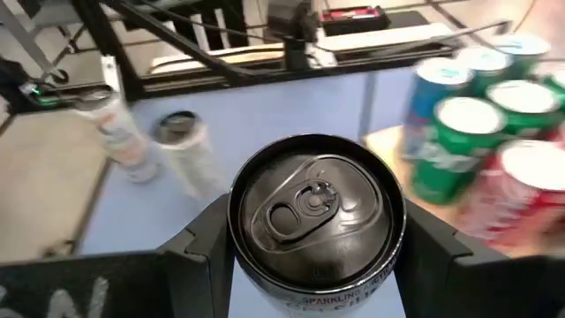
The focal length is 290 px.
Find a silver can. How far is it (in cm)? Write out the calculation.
Position in the image: (314, 216)
Edges: (229, 225), (405, 225)
Apparent size = 405 - 229 = 176 px
True size ≈ 5.4 cm
Depth = focal length · true size / apparent size = 290 · 5.4 / 176 = 8.9 cm
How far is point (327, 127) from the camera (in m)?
0.533
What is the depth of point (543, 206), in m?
0.232
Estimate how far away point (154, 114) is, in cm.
59.1
